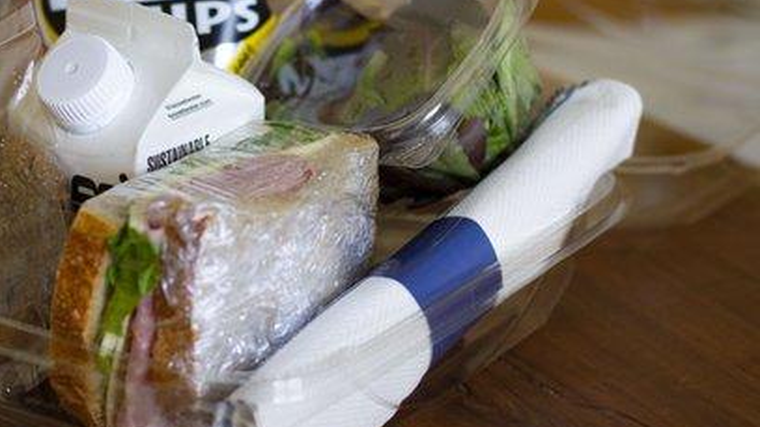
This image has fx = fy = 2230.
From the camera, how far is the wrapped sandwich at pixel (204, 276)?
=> 21.8 inches
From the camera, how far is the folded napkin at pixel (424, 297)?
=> 23.1 inches
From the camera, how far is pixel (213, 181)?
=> 22.7 inches
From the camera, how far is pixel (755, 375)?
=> 24.9 inches
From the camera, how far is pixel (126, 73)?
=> 24.0 inches
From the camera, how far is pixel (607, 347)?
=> 25.4 inches
